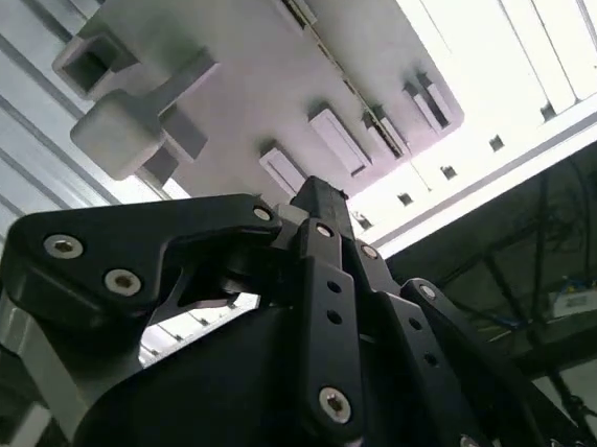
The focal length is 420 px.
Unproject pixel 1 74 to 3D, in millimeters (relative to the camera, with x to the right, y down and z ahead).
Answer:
(-219, -110, 299)

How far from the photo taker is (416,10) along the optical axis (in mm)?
270

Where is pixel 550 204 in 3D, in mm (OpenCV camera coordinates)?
(755, -58, 1242)

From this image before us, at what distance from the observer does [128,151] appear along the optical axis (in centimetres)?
17.2

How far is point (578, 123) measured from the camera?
1.003 ft

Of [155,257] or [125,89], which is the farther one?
[125,89]

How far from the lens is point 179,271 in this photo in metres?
0.098

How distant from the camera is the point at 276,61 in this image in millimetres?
282

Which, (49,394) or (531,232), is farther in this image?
(531,232)

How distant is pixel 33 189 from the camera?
1.151 feet

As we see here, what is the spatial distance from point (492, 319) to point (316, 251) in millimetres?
1566

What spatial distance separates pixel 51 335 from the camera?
0.070 metres

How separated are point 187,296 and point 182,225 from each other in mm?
21

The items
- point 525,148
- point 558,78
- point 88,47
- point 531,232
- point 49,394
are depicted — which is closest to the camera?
point 49,394

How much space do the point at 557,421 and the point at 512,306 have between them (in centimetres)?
153.6

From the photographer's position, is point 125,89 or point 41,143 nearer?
point 125,89

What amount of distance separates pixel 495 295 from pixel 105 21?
4.803 feet

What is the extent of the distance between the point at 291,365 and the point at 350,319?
20mm

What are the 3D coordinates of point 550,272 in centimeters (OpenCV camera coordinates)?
(83.8, 16.2, 137.9)

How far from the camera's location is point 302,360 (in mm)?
70

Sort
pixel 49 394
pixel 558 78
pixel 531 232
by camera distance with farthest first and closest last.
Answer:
1. pixel 531 232
2. pixel 558 78
3. pixel 49 394

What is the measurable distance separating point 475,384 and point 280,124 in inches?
9.42

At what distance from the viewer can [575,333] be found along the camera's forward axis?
4.991ft
